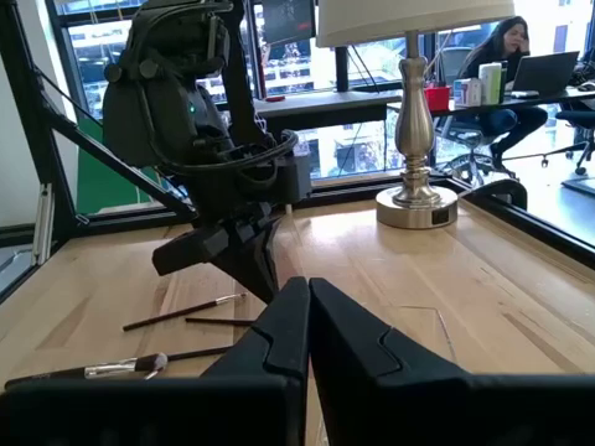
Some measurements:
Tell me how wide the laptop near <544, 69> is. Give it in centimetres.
34.4 centimetres

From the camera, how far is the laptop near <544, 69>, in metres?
2.567 metres

